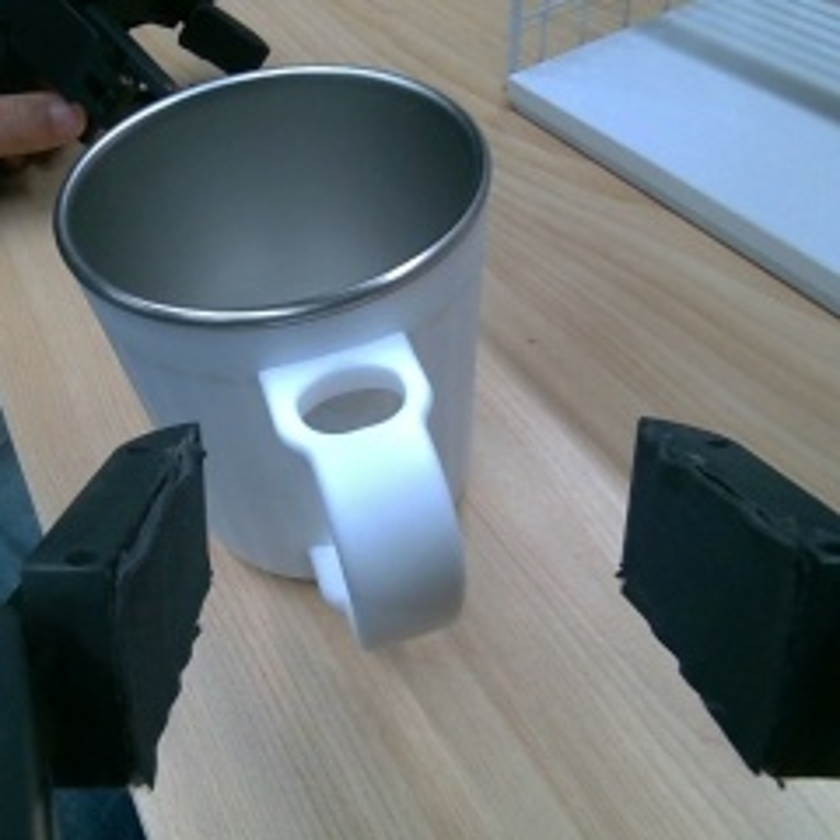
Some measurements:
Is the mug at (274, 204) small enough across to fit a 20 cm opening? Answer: Yep.
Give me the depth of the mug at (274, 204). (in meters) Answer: The range from the camera to the mug at (274, 204) is 0.185 m.
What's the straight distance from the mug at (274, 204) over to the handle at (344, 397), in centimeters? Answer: The 3D distance between the mug at (274, 204) and the handle at (344, 397) comes to 6.8 cm.
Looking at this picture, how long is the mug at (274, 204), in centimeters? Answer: End to end, the mug at (274, 204) spans about 11.8 cm.
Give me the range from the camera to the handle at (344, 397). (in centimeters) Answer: The handle at (344, 397) appears at a camera distance of 14.0 cm.
